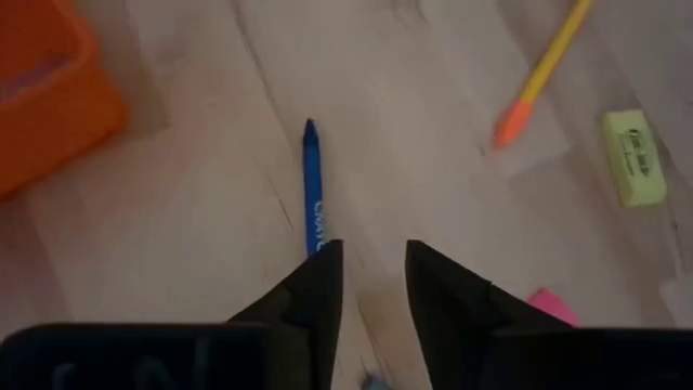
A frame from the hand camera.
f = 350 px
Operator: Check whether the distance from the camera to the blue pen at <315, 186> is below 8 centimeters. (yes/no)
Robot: No
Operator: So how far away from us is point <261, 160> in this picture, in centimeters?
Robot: Its depth is about 16.1 centimeters.
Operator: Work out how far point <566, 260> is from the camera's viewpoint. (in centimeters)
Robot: It's roughly 16.9 centimeters from the lens.
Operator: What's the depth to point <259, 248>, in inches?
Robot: 6.1 inches, roughly.
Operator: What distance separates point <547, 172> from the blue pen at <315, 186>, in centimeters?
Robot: About 11.7 centimeters.
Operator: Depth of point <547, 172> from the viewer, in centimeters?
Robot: Its depth is about 17.6 centimeters.
